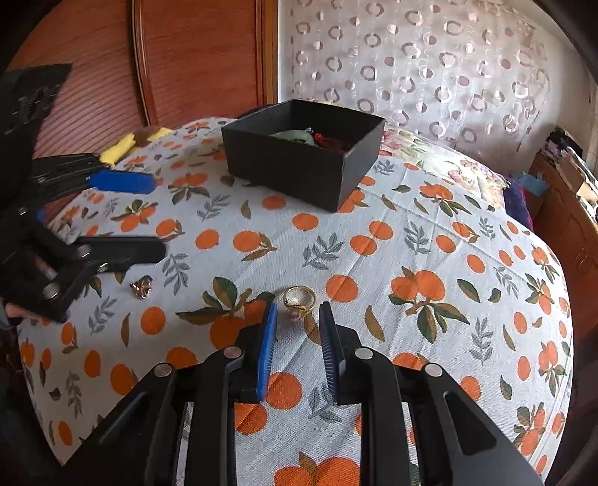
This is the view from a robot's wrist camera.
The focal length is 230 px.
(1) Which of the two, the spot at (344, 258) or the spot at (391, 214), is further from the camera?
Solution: the spot at (391, 214)
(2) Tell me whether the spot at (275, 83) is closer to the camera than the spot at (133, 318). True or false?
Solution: false
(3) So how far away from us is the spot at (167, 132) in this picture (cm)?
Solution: 50.6 cm
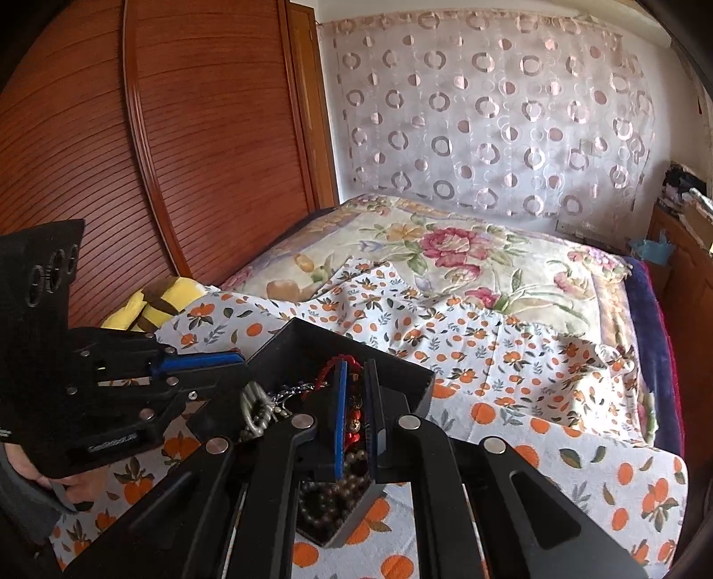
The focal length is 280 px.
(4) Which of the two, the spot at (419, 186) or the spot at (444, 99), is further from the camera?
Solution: the spot at (419, 186)
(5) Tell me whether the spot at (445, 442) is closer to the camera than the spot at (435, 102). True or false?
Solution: true
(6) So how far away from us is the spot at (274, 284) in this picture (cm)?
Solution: 76.3 cm
